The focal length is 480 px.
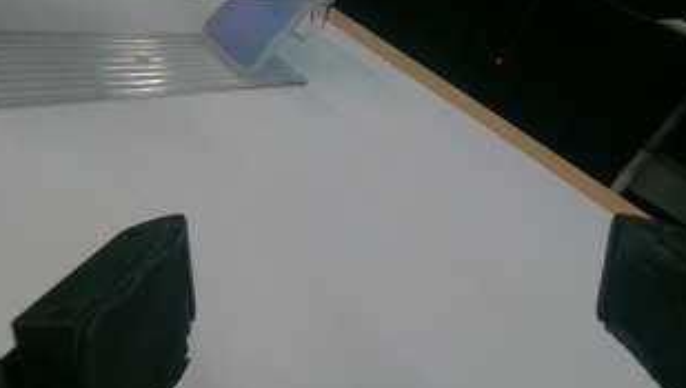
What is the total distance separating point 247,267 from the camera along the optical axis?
0.235 m

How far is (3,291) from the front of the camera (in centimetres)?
18.7

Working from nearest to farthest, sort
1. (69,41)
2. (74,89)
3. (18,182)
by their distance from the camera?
(18,182)
(74,89)
(69,41)

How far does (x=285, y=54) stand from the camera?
449 millimetres

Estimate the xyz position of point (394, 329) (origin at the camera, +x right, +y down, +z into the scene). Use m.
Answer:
(0.025, 0.066, 0.232)

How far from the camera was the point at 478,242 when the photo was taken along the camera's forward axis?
0.310 m

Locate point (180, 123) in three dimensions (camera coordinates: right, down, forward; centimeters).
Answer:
(-10.4, -4.6, 31.4)

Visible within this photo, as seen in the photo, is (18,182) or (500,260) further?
(500,260)

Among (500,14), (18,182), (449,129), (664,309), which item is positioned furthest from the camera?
(500,14)

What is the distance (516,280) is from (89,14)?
32.1 cm

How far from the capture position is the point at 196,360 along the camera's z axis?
0.620 ft

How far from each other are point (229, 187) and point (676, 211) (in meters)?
1.700

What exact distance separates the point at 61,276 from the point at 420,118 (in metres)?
0.316

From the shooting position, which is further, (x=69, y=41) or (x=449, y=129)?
(x=449, y=129)

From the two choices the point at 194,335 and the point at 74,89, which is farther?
the point at 74,89

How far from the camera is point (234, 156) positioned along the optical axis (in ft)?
0.996

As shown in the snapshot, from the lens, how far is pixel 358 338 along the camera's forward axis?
0.221m

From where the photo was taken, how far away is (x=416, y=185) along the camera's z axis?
0.343 meters

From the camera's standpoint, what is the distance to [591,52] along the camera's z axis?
1658 millimetres

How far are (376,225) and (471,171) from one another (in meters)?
0.130

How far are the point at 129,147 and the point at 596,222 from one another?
345 millimetres

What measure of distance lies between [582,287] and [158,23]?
351mm

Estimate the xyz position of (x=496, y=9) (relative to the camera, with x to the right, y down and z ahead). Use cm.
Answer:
(55.5, -66.6, 174.5)
